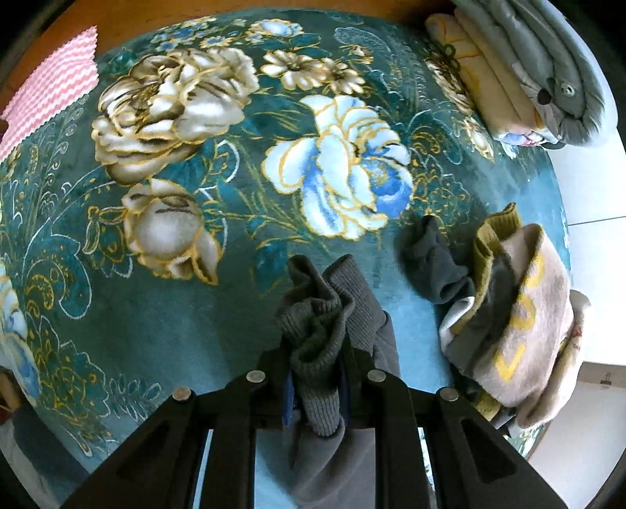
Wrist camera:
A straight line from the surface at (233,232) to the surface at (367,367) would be 0.165m long.
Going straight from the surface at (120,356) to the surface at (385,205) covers 0.325m.
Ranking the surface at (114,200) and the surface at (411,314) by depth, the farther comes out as the surface at (411,314).
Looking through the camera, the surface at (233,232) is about 0.203m away.
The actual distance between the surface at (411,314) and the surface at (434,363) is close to 0.089m.
